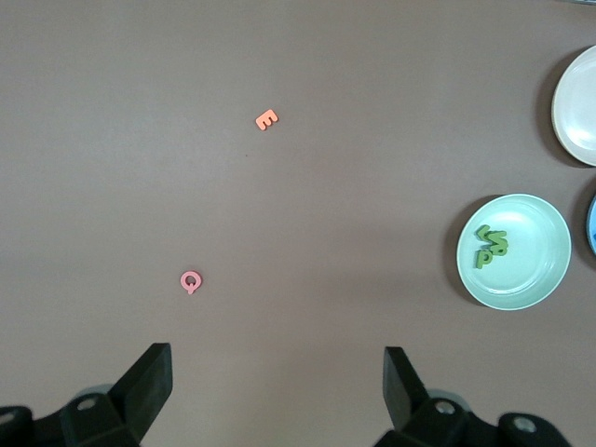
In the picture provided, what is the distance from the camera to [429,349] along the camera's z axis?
0.643m

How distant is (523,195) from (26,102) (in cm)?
81.0

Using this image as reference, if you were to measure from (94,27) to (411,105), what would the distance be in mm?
513

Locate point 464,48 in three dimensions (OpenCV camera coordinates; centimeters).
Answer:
(26.6, -29.2, 58.4)

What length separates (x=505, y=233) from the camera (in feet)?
2.004

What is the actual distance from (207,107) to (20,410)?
21.08 inches

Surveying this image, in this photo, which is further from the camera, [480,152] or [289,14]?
[480,152]

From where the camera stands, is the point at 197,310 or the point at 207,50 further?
the point at 197,310

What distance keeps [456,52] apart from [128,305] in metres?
0.687

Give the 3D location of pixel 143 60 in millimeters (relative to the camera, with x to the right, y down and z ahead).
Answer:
(-246, -261, 562)

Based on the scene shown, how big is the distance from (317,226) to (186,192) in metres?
0.222

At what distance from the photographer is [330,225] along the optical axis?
60.8cm

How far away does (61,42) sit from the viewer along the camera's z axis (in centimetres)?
55.3

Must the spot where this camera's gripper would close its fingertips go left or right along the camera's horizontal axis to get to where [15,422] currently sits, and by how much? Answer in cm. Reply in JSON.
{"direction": "left", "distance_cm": 6.7}

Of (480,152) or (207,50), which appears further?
(480,152)

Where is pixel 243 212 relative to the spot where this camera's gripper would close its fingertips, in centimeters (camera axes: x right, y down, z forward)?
(-8.5, -8.7, 43.4)

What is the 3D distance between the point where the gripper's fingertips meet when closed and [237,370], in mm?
512

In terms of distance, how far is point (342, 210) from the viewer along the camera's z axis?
23.84 inches

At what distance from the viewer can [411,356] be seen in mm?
643

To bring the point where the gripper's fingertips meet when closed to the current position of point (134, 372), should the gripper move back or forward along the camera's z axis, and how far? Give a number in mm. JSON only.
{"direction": "back", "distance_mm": 39}

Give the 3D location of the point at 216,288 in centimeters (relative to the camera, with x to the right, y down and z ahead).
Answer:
(-14.3, 10.3, 61.1)

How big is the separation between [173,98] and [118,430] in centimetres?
56.8

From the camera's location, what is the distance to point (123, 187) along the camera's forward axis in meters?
0.583

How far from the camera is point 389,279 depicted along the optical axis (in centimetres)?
62.4

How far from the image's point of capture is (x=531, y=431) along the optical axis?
0.092m
